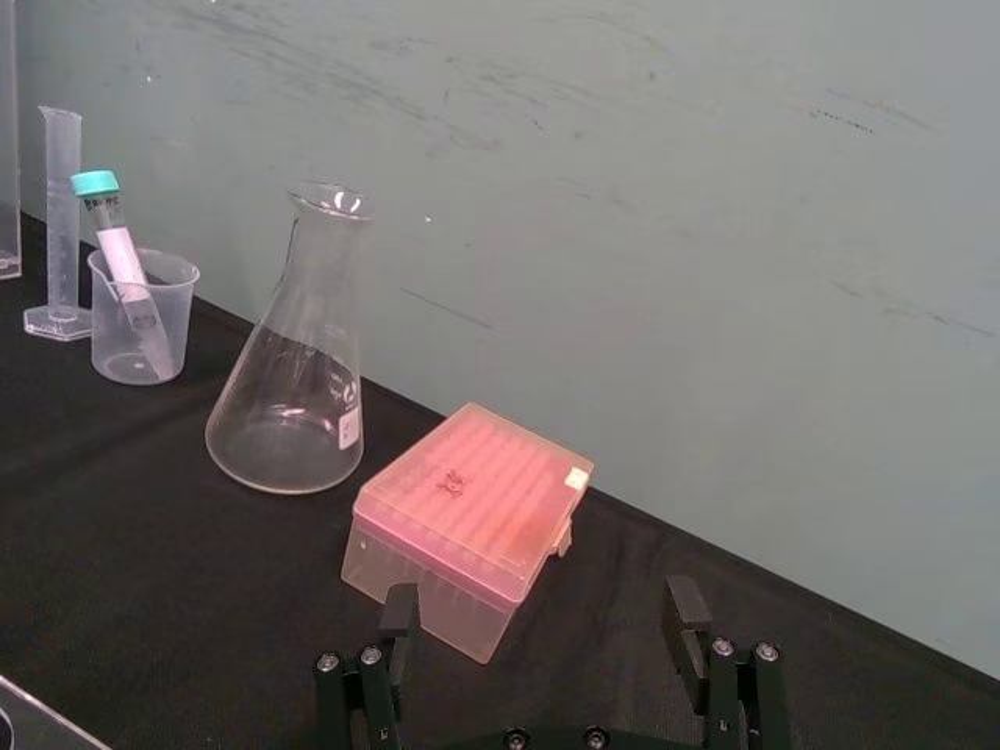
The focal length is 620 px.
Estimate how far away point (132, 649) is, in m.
0.227
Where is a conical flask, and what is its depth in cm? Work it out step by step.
Location: (297, 375)
Edges: (265, 491), (368, 211)
Size in the image = √((368 - 265)² + (491 - 211)²) = 298 px
True size ≈ 15.0 cm
Depth = focal length · true size / size in the image = 620 · 15.0 / 298 = 31.2 cm
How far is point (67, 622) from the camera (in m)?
0.227
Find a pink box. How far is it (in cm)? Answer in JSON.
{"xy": [469, 524], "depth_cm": 26.7}
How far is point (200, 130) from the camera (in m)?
0.720
